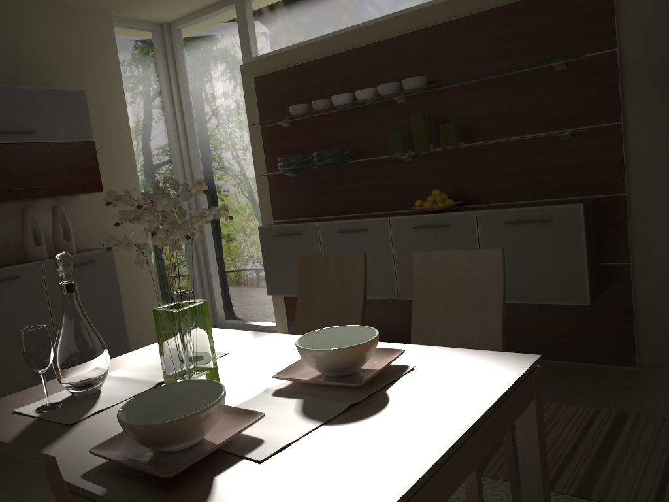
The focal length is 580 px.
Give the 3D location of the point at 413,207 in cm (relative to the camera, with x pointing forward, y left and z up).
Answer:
(380, -52, 28)

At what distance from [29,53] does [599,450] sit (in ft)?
15.2

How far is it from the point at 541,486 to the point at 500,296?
26.5 inches

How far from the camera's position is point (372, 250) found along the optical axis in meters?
4.01

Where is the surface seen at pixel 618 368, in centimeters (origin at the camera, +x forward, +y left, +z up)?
(349, -171, -71)

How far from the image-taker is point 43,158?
164 inches

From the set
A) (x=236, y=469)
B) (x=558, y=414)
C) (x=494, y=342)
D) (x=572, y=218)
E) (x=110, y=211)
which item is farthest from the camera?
(x=110, y=211)

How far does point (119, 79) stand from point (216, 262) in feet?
6.21

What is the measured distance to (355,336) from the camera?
1.69m

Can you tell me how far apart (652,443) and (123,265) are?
163 inches

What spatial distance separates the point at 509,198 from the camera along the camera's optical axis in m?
3.73

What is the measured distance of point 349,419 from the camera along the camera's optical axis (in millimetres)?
1312

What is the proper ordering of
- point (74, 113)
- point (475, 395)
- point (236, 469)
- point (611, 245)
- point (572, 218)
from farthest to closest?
point (74, 113) → point (611, 245) → point (572, 218) → point (475, 395) → point (236, 469)

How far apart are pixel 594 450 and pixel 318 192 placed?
2.79m

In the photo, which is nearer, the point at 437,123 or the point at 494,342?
the point at 494,342

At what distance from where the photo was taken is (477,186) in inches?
151

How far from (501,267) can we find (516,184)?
5.90 ft

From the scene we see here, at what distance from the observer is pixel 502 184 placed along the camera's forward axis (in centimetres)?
374

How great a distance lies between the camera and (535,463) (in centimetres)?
157

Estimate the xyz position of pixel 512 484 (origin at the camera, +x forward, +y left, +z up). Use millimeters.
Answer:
(2116, -650, -850)

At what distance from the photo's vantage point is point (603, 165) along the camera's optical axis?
337cm

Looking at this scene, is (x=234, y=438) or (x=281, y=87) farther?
(x=281, y=87)

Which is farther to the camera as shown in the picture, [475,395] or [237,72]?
[237,72]
